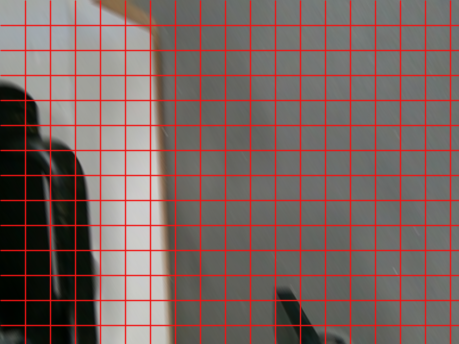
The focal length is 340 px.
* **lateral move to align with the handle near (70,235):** left 37 millimeters
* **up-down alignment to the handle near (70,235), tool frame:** up 47 millimeters
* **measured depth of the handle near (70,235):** 123 millimeters
